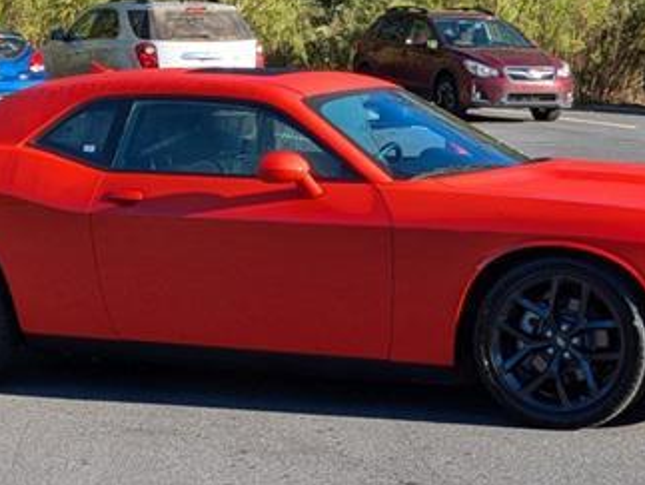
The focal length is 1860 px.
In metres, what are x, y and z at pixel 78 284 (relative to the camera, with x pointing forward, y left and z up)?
(7.94, 1.04, -0.18)

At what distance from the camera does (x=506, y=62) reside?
26.8 metres

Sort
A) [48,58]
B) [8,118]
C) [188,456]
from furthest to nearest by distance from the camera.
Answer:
[48,58] > [8,118] > [188,456]

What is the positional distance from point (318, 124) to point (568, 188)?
105cm

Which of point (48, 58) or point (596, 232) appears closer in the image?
point (596, 232)

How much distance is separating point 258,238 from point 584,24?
26.4 meters

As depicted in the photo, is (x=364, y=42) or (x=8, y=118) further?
(x=364, y=42)

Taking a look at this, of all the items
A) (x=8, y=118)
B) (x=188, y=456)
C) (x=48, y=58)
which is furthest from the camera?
(x=48, y=58)

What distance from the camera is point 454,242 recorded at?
24.0 feet

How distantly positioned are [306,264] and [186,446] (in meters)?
0.91

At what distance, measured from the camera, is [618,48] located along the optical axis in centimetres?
3320

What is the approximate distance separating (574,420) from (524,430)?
0.20 meters

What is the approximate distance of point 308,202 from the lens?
24.7ft

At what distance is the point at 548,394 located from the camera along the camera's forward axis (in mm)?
7326

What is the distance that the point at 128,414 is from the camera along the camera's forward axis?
773cm

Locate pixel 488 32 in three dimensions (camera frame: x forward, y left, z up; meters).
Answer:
(28.29, -2.51, 3.17)

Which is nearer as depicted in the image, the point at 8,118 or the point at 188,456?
the point at 188,456

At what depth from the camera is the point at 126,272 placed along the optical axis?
784 cm

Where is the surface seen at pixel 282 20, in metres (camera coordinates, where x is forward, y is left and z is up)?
(33.13, 0.71, 3.94)

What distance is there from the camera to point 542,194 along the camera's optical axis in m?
7.37

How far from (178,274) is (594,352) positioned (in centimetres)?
175

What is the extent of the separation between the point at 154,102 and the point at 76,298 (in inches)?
35.5

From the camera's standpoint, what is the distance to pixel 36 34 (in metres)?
30.9
